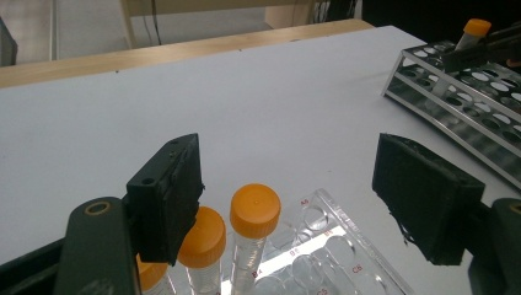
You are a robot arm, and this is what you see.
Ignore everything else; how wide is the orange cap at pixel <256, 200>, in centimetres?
approximately 2.0 cm

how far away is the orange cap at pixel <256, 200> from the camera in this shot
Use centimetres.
approximately 11.2 cm

